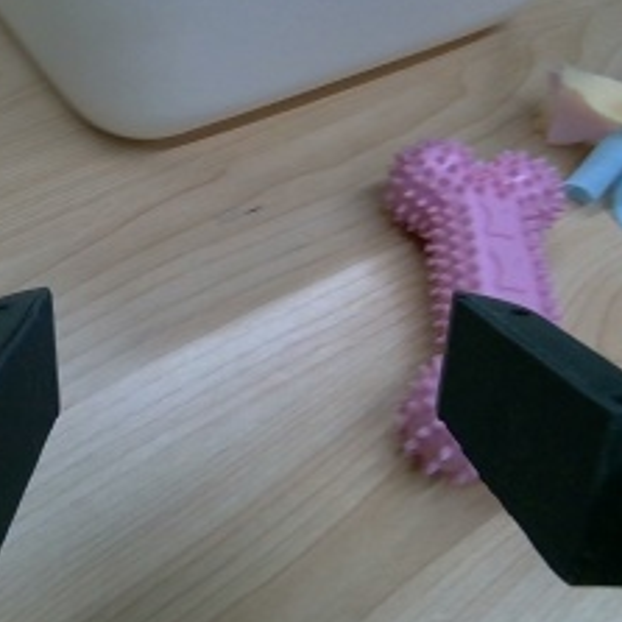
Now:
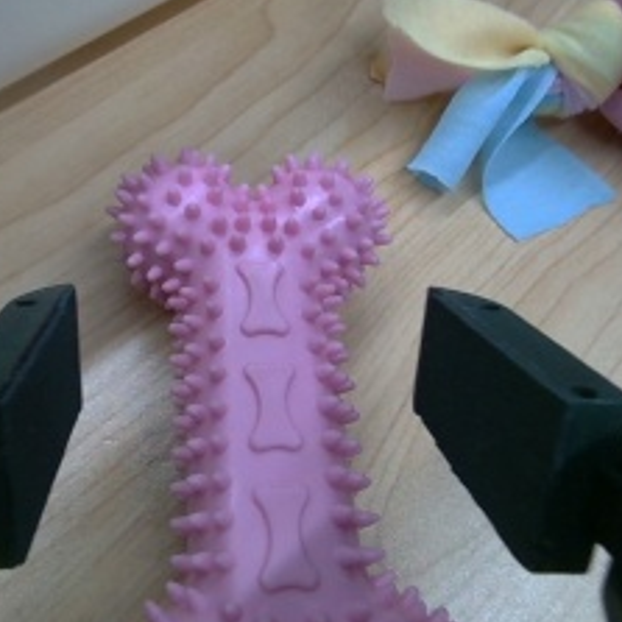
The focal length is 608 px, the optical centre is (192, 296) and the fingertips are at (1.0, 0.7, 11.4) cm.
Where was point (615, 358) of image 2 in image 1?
out of view
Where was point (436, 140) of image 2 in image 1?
[586, 167]
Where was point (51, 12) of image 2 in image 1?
[348, 49]
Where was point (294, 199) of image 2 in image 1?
[512, 172]
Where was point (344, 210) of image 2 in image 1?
[543, 183]
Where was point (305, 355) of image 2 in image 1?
[525, 252]
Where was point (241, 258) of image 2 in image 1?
[481, 196]
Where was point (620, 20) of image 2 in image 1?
out of view
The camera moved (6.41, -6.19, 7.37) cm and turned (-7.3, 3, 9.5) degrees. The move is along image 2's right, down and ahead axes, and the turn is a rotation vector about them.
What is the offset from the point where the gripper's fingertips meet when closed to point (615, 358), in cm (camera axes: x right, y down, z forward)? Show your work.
In image 1: out of view, so can't triangulate
Depth by eye ≈ 14.1 cm
Right of the camera = (x - centre x) · depth / focal length = (615 - 192) · 14.1 / 608 = 9.8 cm
Down from the camera = (y - centre y) · depth / focal length = (358 - 296) · 14.1 / 608 = 1.4 cm
Offset = (right, down, depth) - fingertips = (9.8, 1.4, 14.1) - (1.0, 0.7, 11.4) = (8.8, 0.7, 2.7) cm
Would the fingertips close on that exact spot? no
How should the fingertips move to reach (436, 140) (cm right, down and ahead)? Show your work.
In image 1: (586, 167)
Lens distortion: small
Without the rotation = (586, 167) rotated by (7.3, -3, -9.5) degrees = (525, 27)
Disparity in y = 27 - 140 = -113 px
Pixels from centre = 27 - 296 = -269 px
Depth = (focal length · move down - pixels from centre · move ahead) / disparity = (608 · (-6.19) - (-269) · 7.37) / (-113) = (-3763.52 - (-1982.53)) / (-113) = -1780.99 / (-113) = 15.8 cm
Right of the camera = (x - centre x) · depth / focal length = (436 - 192) · 15.8 / 608 = 6.3 cm
Down from the camera = (y - centre y) · depth / focal length = (140 - 296) · 15.8 / 608 = -4.1 cm
Offset = (right, down, depth) - fingertips = (6.3, -4.1, 15.8) - (1.0, 0.7, 11.4) = (5.3, -4.8, 4.4) cm
Would the fingertips close on that exact spot? no
